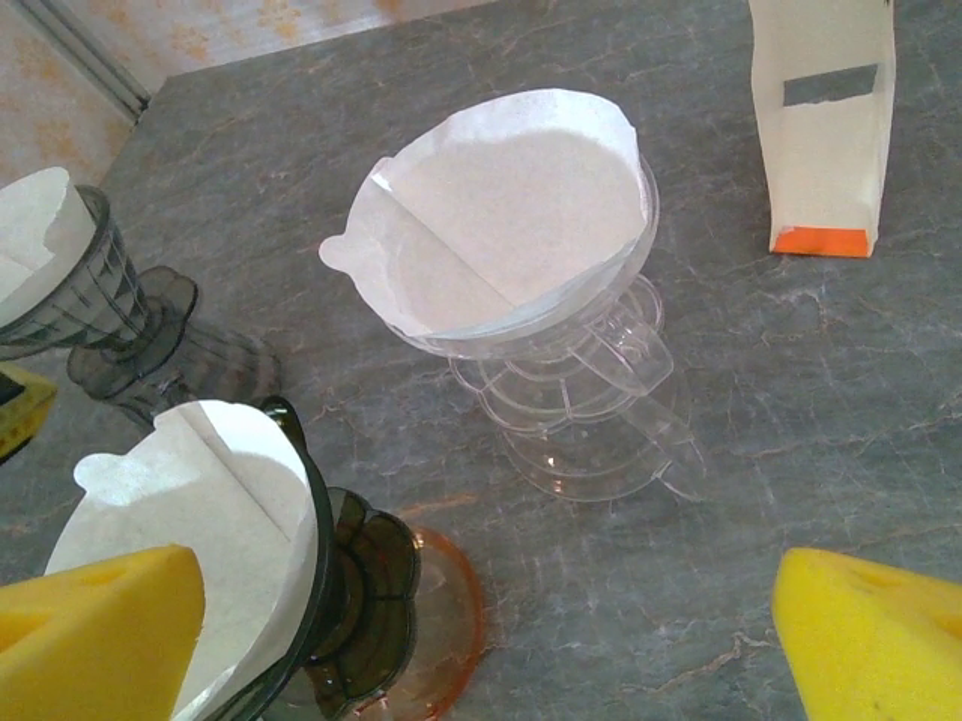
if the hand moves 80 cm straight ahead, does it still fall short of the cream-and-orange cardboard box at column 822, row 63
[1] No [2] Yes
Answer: 1
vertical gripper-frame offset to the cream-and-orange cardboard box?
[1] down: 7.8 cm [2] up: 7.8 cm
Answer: 2
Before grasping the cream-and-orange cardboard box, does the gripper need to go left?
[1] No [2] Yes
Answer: 1
